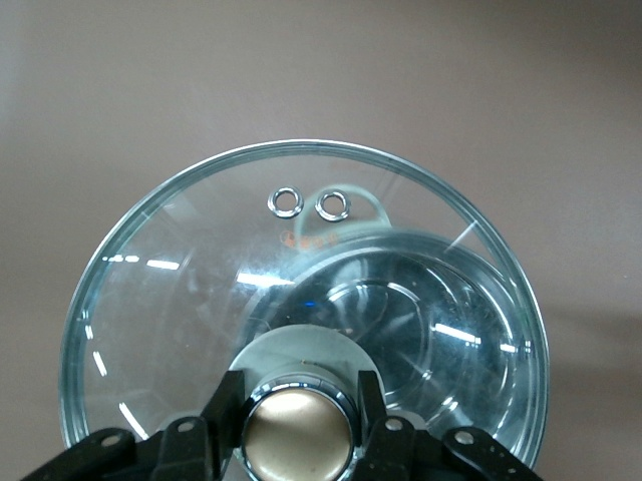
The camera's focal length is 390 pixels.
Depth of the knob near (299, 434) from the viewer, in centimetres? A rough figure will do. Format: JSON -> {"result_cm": 13}
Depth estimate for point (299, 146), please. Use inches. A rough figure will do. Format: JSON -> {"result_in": 7}
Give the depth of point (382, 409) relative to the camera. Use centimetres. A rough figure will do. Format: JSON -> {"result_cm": 13}
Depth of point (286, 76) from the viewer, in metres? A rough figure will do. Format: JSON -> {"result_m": 0.39}
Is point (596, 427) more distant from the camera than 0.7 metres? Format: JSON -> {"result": false}
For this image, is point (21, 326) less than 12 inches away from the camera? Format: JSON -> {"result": false}
